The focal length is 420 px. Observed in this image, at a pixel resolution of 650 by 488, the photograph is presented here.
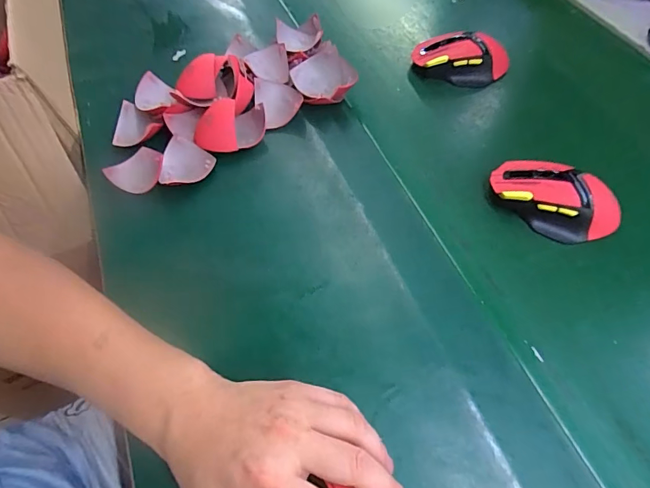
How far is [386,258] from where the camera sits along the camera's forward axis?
15.17 inches

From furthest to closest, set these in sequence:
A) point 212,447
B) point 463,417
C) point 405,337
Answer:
1. point 405,337
2. point 463,417
3. point 212,447

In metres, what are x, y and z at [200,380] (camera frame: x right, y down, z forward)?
(-0.086, 0.094, 0.291)

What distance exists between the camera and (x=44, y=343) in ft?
0.956

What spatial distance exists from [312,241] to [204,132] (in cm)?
16.7

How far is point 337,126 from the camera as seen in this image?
48.1 cm

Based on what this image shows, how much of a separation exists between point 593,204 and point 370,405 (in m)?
0.276

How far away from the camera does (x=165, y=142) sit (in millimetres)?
457

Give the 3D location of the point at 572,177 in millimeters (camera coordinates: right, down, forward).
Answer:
(231, -62, 394)

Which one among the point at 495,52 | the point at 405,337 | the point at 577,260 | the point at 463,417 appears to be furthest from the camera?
the point at 495,52

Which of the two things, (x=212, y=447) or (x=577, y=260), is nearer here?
(x=212, y=447)

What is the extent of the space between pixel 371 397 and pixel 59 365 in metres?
0.223

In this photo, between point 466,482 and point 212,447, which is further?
point 466,482

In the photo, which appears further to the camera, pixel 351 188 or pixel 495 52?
pixel 495 52

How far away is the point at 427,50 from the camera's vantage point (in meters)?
0.516

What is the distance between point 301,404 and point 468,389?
0.134 meters

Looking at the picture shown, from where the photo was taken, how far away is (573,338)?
0.353 m

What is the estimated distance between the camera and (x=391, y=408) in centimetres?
31.9

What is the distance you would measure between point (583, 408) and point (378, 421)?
0.159 meters

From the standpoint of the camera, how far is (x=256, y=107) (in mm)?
455

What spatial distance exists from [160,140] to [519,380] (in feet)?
1.362

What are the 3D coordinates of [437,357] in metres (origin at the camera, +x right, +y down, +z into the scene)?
(0.090, 0.091, 0.337)

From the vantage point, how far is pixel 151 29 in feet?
2.007
